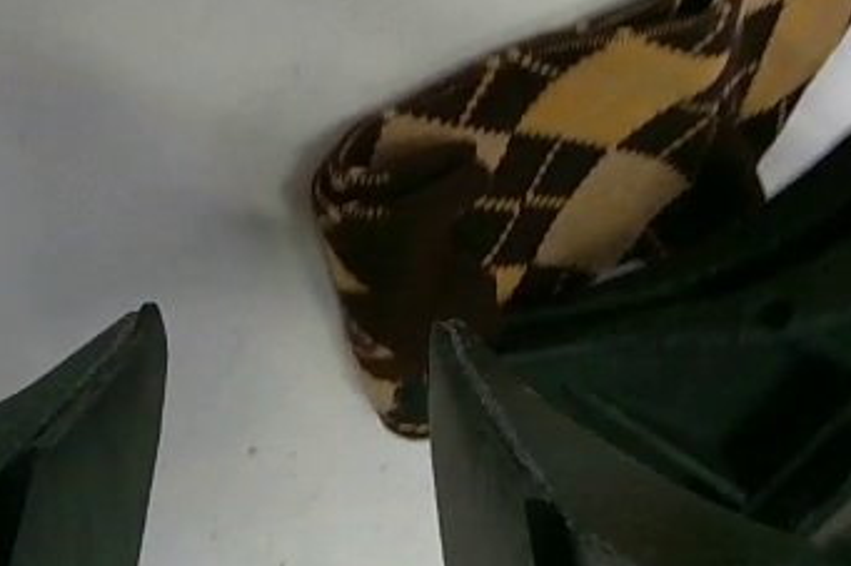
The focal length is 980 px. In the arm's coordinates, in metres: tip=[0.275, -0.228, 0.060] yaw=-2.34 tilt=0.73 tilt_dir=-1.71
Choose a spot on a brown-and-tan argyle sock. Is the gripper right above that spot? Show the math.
Brown-and-tan argyle sock: pixel (600, 140)
Going straight down, the gripper lands at: (150, 214)
Gap right in the image ≈ 0.107 m
Gap up in the image ≈ -0.004 m
Image right, in the arm's axes = (cos(yaw), sin(yaw)) = (cos(-2.34), sin(-2.34)) = (-0.696, -0.718)
Image up, in the arm's axes = (-sin(yaw), cos(yaw)) = (0.718, -0.696)
Move = gap right · image right + gap up · image up = 0.107 · (-0.696, -0.718) + (-0.004) · (0.718, -0.696) = (-0.077, -0.074) m
Goal = tip + move = (0.275, -0.228) + (-0.077, -0.074) = (0.198, -0.302) m
Distance to move = √((-0.077)² + (-0.074)²) = 0.107 m
Lined up (within 0.02 m)? 0.107 ≥ 0.02, so no
